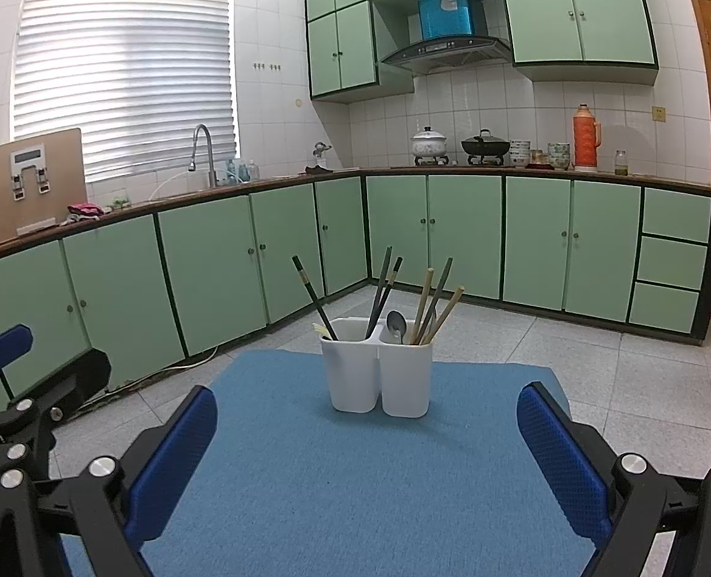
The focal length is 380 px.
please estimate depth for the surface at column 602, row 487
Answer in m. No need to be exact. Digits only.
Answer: 0.06
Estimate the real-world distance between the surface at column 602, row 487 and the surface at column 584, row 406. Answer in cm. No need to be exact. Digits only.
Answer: 138
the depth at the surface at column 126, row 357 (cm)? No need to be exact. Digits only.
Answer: 139
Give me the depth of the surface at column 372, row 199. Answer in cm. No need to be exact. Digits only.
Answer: 238
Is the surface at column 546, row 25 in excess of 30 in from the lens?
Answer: yes
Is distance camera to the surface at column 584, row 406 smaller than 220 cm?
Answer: yes
